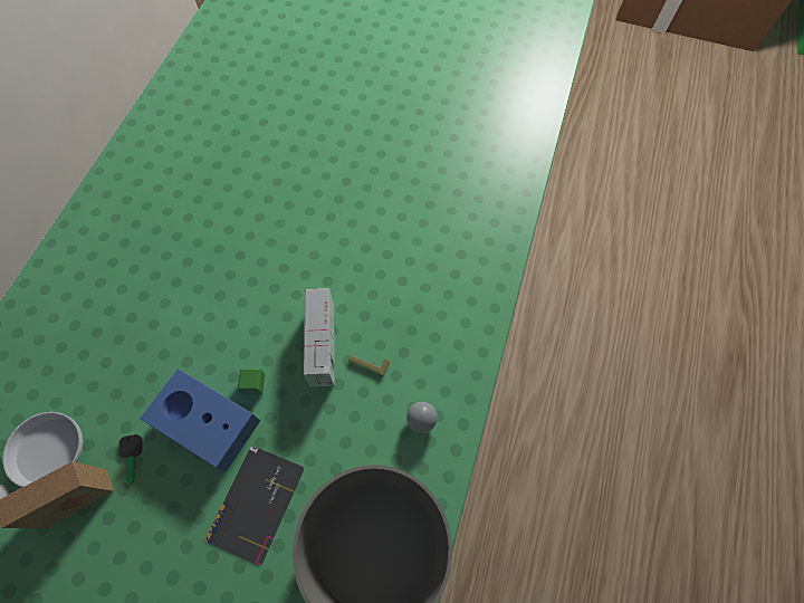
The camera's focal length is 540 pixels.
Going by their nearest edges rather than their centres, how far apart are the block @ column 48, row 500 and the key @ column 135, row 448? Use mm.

13

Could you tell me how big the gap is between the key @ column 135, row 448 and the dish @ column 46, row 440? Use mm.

30

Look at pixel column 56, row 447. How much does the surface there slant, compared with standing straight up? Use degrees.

90

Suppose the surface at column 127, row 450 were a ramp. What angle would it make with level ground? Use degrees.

1

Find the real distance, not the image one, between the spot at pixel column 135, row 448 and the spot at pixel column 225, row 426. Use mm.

90

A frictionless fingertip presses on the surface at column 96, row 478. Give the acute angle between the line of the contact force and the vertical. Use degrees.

90

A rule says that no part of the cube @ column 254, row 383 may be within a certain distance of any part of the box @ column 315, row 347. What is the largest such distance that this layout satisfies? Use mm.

43

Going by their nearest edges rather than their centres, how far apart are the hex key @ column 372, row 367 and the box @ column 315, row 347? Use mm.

14

